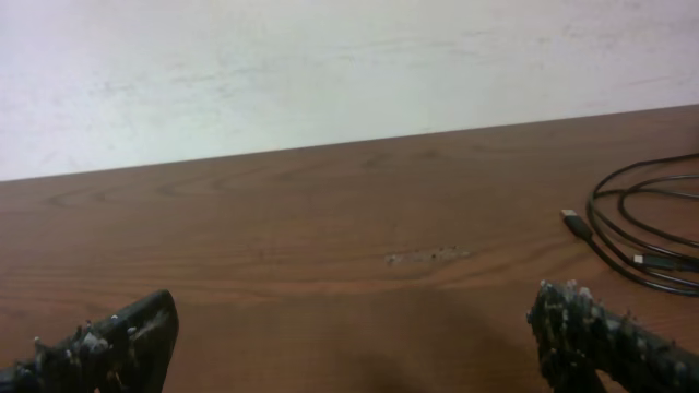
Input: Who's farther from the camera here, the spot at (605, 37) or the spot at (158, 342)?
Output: spot at (605, 37)
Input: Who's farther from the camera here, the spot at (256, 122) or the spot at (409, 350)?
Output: spot at (256, 122)
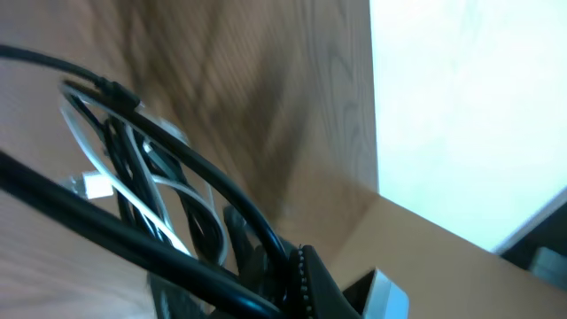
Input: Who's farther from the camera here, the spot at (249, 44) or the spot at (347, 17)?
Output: spot at (347, 17)
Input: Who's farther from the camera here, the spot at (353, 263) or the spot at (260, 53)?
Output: spot at (353, 263)
